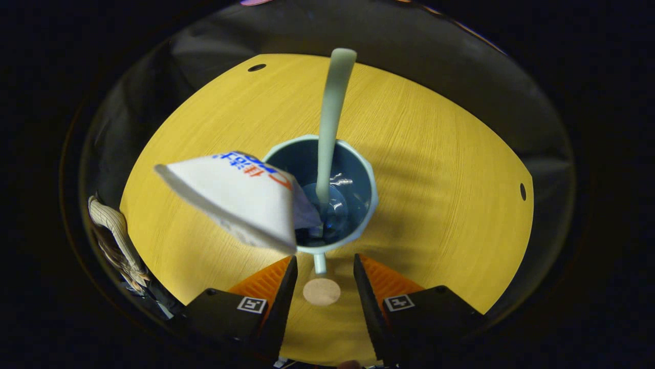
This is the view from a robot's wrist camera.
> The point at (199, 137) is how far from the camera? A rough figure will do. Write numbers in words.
Two hundred fifteen millimetres.
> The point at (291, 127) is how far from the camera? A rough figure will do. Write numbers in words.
Two hundred fifteen millimetres.
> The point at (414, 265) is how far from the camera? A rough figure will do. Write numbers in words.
One hundred sixty-one millimetres.
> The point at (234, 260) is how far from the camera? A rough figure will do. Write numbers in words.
One hundred fifty-nine millimetres.
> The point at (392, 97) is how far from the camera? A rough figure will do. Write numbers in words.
Two hundred forty-three millimetres.
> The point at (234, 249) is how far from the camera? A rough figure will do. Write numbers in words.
One hundred sixty-three millimetres.
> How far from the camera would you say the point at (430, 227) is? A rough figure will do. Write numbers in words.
One hundred seventy-five millimetres.
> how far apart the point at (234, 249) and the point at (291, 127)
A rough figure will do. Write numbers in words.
Two hundred millimetres.
